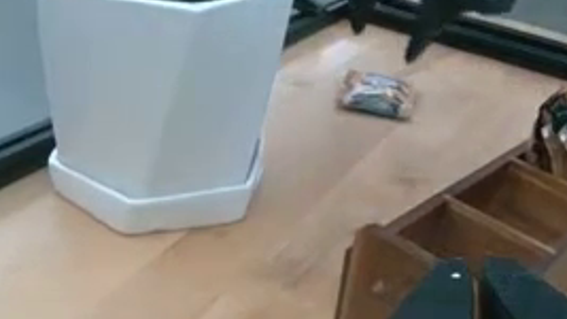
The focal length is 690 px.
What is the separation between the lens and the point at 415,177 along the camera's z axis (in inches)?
19.55

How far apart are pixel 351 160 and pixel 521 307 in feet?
1.419

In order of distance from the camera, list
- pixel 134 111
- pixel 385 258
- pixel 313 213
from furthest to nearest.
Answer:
1. pixel 313 213
2. pixel 134 111
3. pixel 385 258

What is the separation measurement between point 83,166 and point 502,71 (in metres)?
0.468

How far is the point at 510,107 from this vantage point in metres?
0.627

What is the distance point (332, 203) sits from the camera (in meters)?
0.459

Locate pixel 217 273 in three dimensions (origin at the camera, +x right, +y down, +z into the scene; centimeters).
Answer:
(-3.4, 6.2, 38.7)

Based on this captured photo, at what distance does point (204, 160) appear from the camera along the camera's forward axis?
40.1 centimetres

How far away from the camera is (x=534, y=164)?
437 mm

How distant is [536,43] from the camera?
765mm

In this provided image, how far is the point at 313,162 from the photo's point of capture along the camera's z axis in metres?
0.503

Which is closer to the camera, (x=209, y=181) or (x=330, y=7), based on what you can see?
(x=209, y=181)

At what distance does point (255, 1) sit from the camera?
358mm

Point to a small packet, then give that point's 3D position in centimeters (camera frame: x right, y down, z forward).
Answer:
[376,94], at (8.4, -5.8, 61.1)

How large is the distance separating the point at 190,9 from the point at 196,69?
3.4 cm

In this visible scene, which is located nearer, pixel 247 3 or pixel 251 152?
pixel 247 3

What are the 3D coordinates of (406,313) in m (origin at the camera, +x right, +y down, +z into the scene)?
(0.015, 0.018, 0.081)

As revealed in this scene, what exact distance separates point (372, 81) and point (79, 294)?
35.6cm
